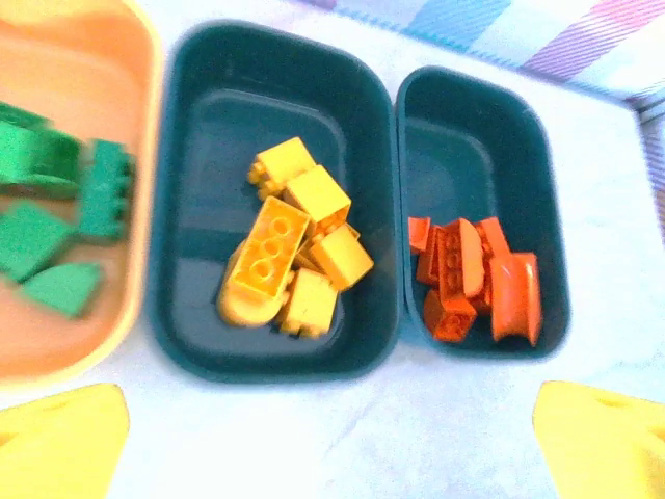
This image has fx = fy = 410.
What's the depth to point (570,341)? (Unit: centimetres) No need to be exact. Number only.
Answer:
42
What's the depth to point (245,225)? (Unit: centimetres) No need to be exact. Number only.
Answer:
31
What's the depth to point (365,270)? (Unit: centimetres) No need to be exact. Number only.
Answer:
30
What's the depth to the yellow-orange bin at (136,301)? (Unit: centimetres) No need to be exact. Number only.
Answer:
22
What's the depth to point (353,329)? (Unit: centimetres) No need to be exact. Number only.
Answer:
32
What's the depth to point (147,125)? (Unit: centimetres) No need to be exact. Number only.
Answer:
24
